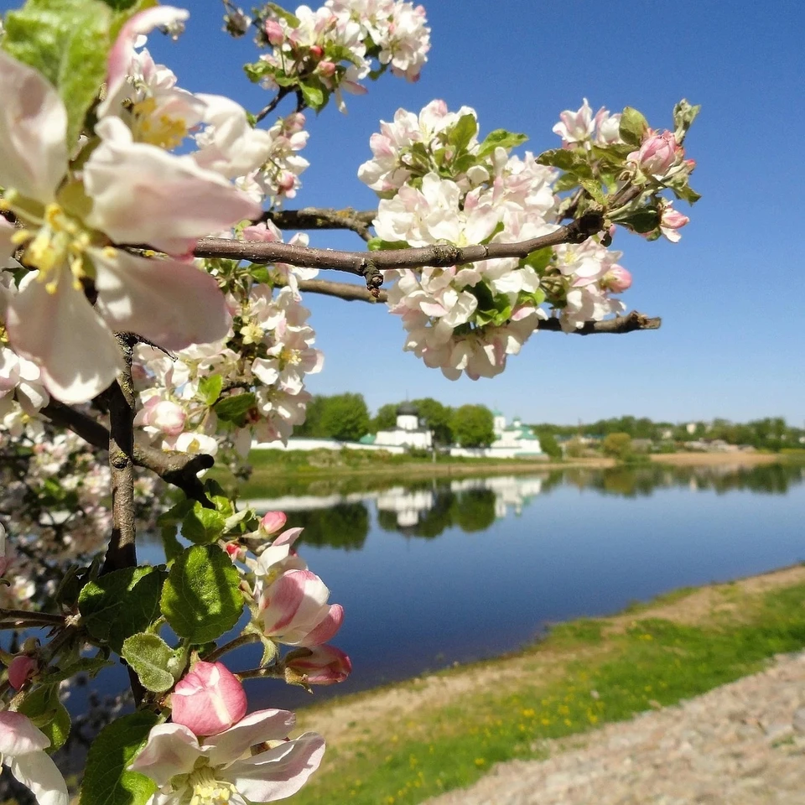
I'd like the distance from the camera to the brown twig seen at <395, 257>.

19.9 inches.

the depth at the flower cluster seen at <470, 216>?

20.6 inches.

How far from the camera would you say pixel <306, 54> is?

22.0 inches.

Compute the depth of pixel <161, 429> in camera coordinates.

20.7 inches.

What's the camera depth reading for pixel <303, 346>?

21.0 inches.

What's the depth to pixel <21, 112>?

19.4 inches.

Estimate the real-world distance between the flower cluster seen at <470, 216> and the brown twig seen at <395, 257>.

2.0 inches.

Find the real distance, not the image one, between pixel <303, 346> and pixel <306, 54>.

6.9 inches.

